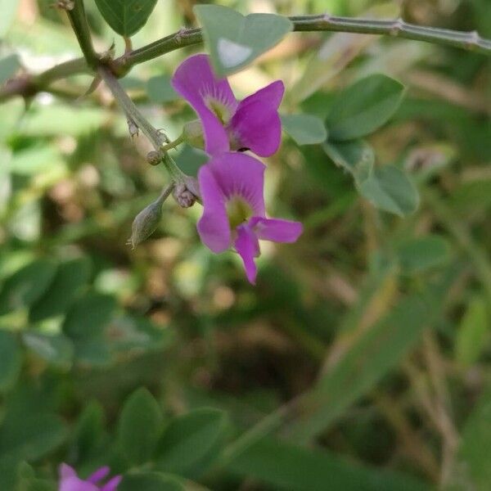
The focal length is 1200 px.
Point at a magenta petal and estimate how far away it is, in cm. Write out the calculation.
Pixel: (197, 93)
Edges: (190, 56), (224, 150)
Size in the image = √((224 − 190)² + (150 − 56)²) = 100 px
Actual size ≈ 1.5 cm
Depth = focal length × actual size / size in the image = 1200 × 1.5 / 100 = 18.0 cm
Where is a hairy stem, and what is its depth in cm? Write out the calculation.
Pixel: (141, 122)
Edges: (100, 66), (183, 180)
Size in the image = √((183 − 100)² + (180 − 66)²) = 141 px
Actual size ≈ 2.1 cm
Depth = focal length × actual size / size in the image = 1200 × 2.1 / 141 = 17.9 cm
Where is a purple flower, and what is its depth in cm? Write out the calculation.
Pixel: (239, 209)
Edges: (216, 155), (254, 281)
Size in the image = √((254 − 216)² + (281 − 155)²) = 132 px
Actual size ≈ 1.9 cm
Depth = focal length × actual size / size in the image = 1200 × 1.9 / 132 = 17.3 cm
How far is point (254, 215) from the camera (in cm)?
17.8
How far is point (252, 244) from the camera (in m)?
0.17
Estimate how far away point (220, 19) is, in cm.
16.1
